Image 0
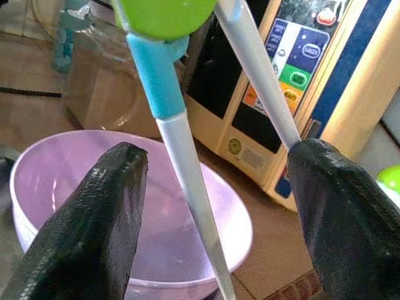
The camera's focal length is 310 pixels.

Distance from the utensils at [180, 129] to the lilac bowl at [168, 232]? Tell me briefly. Close to 0.187 m.
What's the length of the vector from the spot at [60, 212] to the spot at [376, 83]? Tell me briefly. About 0.303 m.
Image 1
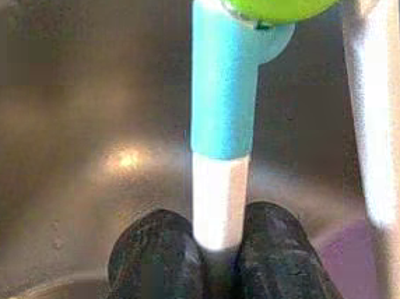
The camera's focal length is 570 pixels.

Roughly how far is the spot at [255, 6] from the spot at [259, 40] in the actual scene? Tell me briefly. Around 0.005 m, point to point.
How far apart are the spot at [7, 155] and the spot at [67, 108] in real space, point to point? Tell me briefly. Somewhere around 0.043 m.
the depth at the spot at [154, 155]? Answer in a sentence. That's 0.323 m.
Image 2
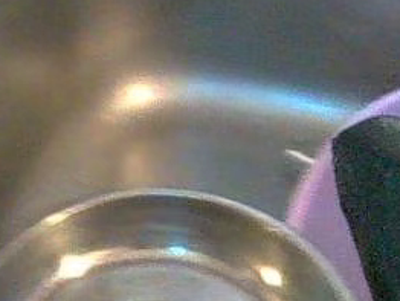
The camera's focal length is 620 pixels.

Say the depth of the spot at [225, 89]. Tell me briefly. Somewhere near 0.364 m.
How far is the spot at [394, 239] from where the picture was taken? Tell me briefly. 0.091 m, roughly.
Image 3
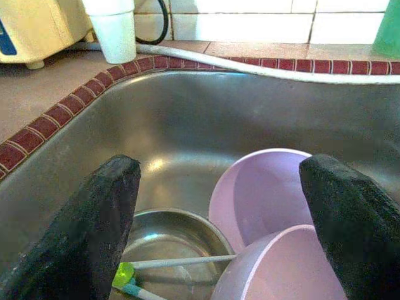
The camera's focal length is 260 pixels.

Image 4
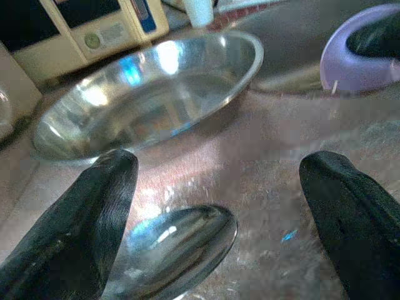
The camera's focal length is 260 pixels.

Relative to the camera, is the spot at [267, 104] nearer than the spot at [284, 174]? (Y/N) N
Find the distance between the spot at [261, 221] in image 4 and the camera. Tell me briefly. Roughly 0.114 m.
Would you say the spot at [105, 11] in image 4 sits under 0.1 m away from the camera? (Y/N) N
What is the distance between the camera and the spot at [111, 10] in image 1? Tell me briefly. Depth: 0.281 m.
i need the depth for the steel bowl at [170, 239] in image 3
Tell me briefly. 0.266 m.
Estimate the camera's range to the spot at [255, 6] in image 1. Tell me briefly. Somewhere near 0.072 m.
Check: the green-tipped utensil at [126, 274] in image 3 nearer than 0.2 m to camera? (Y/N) N
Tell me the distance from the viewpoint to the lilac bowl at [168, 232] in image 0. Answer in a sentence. The camera is 0.244 m from the lilac bowl at [168, 232] in image 0.
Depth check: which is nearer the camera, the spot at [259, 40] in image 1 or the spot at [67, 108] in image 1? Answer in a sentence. The spot at [259, 40] in image 1 is closer.
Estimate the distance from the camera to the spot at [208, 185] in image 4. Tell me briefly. Close to 0.140 m.
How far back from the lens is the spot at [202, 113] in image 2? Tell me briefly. 0.359 m or so.
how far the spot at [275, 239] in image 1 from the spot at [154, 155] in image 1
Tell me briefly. 0.244 m or so.
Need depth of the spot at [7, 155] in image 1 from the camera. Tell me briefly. Close to 0.263 m.
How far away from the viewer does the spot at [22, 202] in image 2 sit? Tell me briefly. Roughly 0.295 m from the viewpoint.
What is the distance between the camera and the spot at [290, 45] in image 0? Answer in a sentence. The spot at [290, 45] in image 0 sits about 0.320 m away.
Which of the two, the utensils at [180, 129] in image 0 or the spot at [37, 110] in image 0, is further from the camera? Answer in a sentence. The farther one is the spot at [37, 110] in image 0.
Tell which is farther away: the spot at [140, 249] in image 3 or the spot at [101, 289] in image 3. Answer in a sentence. I'd go with the spot at [140, 249] in image 3.
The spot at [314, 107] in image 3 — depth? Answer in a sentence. It's roughly 0.284 m from the lens.
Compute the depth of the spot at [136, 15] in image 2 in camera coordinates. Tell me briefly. Close to 0.340 m.
